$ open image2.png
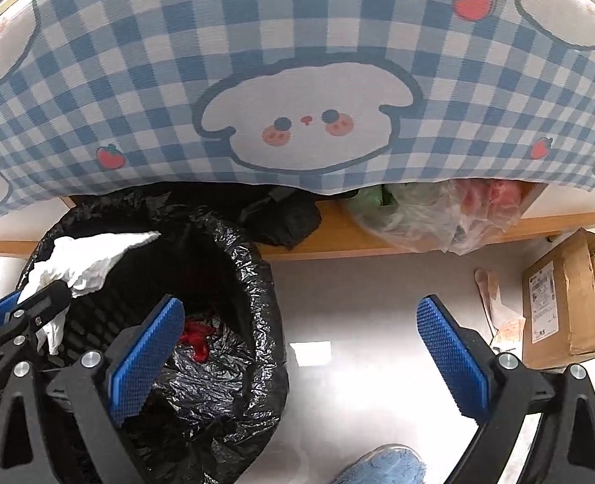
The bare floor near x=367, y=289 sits 17.9 inches from the camera.
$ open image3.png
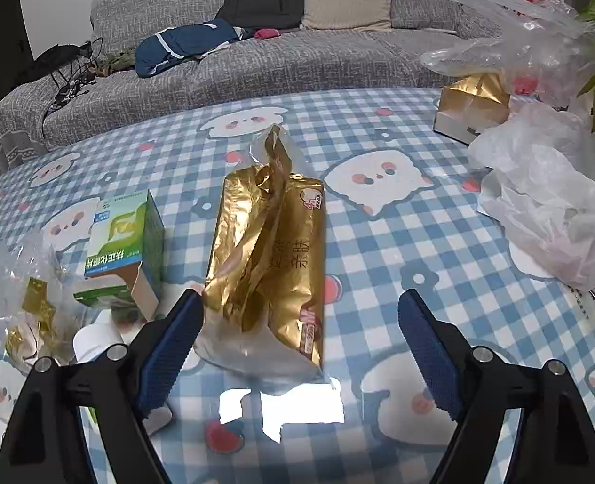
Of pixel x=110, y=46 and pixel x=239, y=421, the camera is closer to pixel x=239, y=421.
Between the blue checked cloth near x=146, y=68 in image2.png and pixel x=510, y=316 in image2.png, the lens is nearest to the blue checked cloth near x=146, y=68 in image2.png.
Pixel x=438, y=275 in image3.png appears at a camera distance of 7.6 inches.
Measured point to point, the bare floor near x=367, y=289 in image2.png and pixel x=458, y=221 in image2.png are 9.1 inches apart.
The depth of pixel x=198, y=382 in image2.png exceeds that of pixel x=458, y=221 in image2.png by 5.4 inches.
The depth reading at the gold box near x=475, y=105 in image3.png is 10.2 inches.
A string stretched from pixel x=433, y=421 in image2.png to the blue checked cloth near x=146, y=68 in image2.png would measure 20.7 inches.
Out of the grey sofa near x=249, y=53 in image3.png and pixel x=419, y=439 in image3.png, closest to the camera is pixel x=419, y=439 in image3.png.
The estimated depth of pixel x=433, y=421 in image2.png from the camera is 13.9 inches.
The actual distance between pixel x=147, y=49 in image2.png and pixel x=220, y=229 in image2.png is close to 5.5 inches.
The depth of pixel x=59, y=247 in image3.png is 9.0 inches.
